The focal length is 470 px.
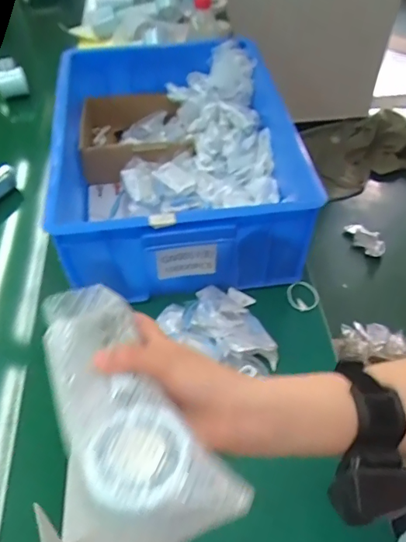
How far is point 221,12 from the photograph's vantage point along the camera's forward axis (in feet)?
4.10

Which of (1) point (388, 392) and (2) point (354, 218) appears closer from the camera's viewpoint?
(1) point (388, 392)

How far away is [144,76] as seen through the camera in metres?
0.84

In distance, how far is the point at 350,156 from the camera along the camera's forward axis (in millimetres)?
2055

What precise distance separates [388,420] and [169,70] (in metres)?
0.72

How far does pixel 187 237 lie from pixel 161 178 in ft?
0.68

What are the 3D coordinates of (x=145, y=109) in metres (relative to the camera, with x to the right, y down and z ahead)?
(-0.108, -0.305, 0.886)

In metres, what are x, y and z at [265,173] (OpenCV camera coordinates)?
(0.097, -0.152, 0.736)

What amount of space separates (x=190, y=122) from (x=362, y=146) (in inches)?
56.04

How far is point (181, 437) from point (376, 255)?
1567 mm

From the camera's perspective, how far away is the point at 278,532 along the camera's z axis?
0.58 m

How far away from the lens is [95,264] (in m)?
0.60

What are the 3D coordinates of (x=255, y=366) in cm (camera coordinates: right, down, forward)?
(6.7, 12.1, 60.1)

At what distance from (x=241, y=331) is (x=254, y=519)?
0.23 m

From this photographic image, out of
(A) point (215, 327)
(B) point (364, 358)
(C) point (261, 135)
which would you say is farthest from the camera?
(B) point (364, 358)

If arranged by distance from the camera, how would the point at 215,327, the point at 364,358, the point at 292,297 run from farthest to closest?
the point at 364,358
the point at 292,297
the point at 215,327

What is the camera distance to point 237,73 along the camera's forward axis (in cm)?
78.8

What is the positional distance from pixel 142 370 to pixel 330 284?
5.306 ft

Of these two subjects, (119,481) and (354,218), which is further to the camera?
(354,218)

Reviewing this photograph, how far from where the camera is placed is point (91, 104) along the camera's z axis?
88.3cm

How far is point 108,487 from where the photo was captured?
0.24m

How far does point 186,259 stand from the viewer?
2.081ft

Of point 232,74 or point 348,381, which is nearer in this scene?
point 348,381
